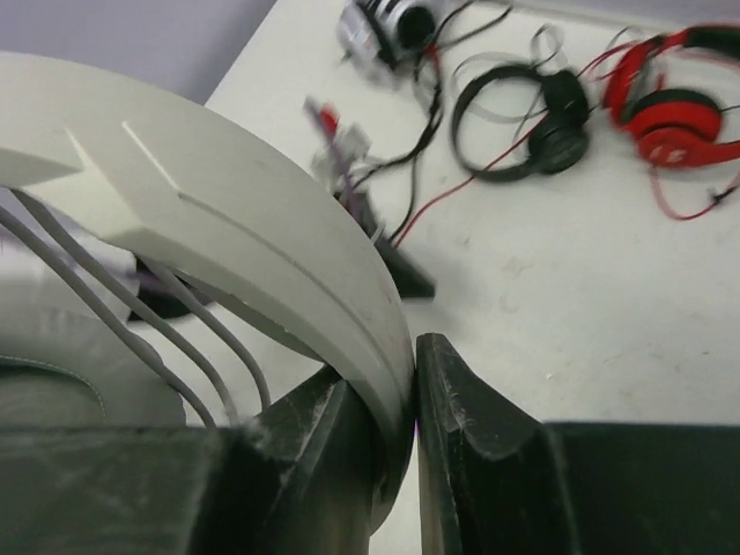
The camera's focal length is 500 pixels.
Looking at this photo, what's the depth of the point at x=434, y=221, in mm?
615 millimetres
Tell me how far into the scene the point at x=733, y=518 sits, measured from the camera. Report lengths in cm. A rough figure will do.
3 centimetres
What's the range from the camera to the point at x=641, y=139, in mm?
500 millimetres
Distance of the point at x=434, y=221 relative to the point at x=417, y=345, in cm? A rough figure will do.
50 centimetres
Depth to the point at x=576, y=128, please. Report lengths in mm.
526 millimetres
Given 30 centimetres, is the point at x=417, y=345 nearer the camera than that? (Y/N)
Y
